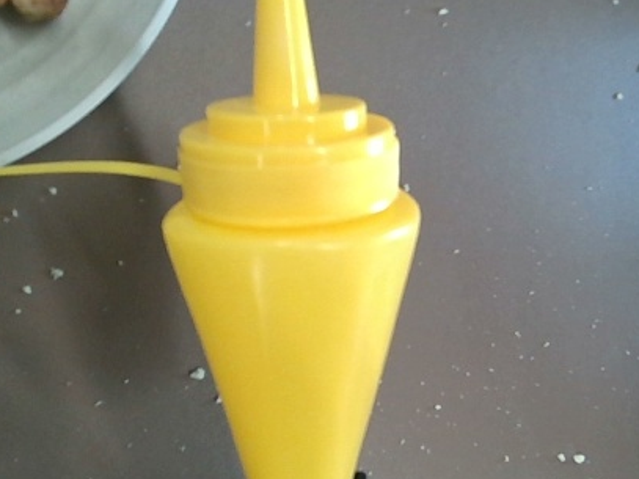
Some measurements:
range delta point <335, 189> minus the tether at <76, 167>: -91 mm
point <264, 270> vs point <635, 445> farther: point <635, 445>
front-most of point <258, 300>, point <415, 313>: point <258, 300>
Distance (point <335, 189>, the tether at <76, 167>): 119 mm
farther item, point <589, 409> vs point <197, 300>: point <589, 409>
